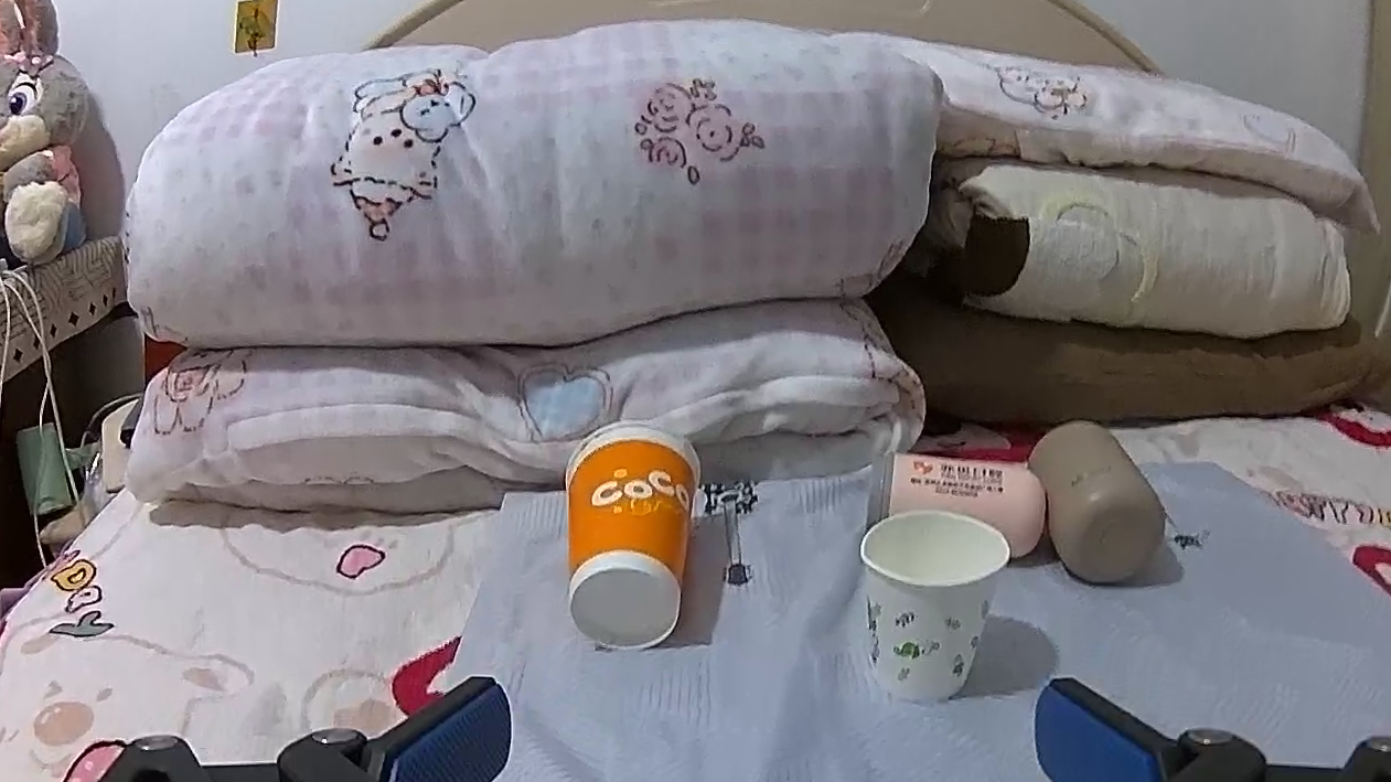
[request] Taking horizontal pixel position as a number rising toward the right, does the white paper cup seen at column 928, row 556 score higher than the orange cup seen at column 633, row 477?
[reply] Yes
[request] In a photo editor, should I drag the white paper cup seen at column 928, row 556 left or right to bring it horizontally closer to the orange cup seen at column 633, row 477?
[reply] Left
